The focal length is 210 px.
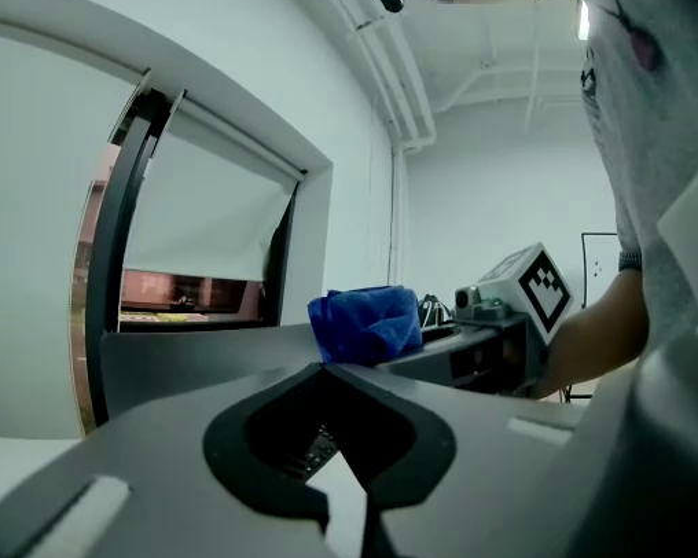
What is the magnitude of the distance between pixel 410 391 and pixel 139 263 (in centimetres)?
83.4

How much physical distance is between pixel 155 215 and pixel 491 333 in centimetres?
87.8

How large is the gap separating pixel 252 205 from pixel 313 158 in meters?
0.379

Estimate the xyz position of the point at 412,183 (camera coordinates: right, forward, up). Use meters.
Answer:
(0.718, 2.119, 1.035)

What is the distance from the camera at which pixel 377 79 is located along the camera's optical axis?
1203mm

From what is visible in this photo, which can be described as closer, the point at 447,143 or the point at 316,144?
the point at 316,144

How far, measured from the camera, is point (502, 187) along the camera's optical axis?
67.37 inches

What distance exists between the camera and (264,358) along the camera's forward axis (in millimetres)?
558

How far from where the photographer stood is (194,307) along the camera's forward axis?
0.863m

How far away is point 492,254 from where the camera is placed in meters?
1.738

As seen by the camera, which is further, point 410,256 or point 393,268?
point 410,256

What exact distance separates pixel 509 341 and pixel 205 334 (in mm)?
522

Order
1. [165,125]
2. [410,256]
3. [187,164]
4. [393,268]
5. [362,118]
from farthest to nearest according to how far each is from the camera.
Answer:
[410,256] > [393,268] > [362,118] > [187,164] > [165,125]

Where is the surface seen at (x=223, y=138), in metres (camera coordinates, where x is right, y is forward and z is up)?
(-0.489, 0.627, 0.560)

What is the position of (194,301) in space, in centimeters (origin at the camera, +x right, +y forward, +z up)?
(-76.2, 86.9, -12.5)

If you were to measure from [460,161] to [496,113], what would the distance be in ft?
2.688

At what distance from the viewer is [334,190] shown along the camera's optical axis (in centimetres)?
97.1

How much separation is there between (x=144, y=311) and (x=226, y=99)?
91.6 cm

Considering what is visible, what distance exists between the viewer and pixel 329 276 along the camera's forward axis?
0.959 meters

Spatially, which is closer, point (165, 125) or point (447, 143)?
point (165, 125)

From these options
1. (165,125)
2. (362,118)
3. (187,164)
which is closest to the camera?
(165,125)

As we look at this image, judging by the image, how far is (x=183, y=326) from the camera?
2.054 ft

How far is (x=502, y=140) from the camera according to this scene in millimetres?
1695
